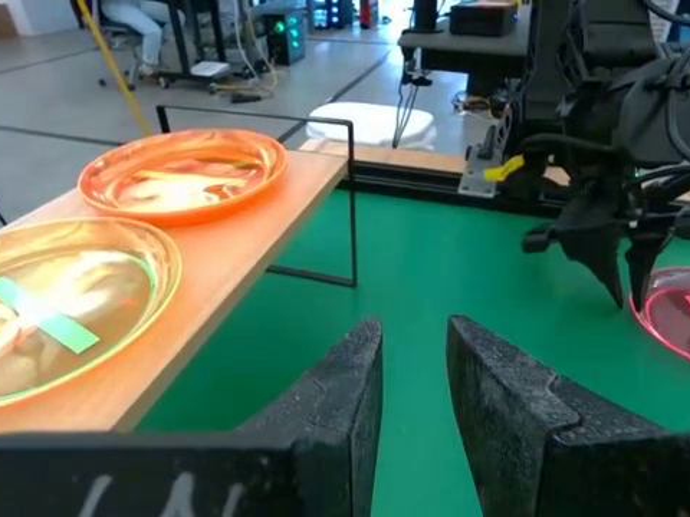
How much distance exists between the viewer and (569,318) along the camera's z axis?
448 millimetres

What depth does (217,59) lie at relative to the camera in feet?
12.277

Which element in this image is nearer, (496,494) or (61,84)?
(496,494)

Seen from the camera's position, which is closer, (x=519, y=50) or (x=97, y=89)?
(x=519, y=50)

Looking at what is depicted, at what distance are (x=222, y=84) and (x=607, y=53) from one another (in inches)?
139.29

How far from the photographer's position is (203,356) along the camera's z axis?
0.433 metres

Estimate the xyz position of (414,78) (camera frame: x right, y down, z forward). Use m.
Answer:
(0.151, -0.388, 0.996)

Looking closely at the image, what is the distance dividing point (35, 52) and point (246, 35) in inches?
95.77

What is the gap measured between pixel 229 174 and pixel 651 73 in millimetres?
335

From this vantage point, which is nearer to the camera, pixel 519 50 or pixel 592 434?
pixel 592 434

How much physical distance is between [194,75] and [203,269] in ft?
12.038

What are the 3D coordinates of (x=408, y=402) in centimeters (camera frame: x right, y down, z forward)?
(5.3, 11.8, 37.7)

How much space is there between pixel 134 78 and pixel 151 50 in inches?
10.67

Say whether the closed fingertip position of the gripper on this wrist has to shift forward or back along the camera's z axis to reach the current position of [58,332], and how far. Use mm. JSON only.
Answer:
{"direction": "forward", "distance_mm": 144}

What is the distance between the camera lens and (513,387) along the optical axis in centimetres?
6.8

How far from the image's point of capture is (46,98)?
3.671 meters

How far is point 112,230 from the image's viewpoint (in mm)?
317

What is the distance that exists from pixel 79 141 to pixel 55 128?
32.5 centimetres

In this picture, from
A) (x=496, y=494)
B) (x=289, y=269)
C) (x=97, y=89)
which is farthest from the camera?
(x=97, y=89)

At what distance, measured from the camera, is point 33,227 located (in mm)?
310

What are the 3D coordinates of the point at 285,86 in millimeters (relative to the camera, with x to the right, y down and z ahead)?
(-439, -1281, 3515)

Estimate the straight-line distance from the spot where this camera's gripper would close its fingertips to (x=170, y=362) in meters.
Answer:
0.165

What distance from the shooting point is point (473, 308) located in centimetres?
46.8

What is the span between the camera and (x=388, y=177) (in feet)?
2.270

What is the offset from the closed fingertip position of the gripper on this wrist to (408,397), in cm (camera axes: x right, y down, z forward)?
(3.6, 9.5, 27.3)

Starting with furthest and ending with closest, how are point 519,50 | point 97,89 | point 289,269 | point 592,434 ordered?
point 97,89
point 519,50
point 289,269
point 592,434

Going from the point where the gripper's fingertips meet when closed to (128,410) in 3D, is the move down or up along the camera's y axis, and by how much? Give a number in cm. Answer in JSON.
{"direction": "down", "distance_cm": 4.7}
